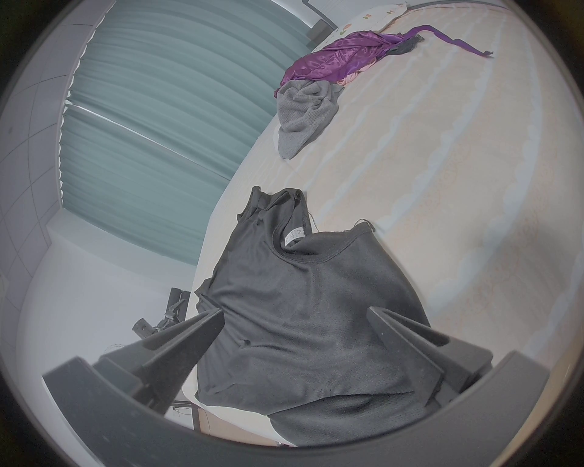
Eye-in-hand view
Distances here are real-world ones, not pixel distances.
Measured point to point, the spot at (273, 227) and the spot at (217, 286) are 28 cm apart.
Along the camera's viewing axis, the spot at (273, 227) is 27 cm out.
Measured in 3D, the distance from the spot at (219, 293) to the spot at (224, 269) is 7 cm.
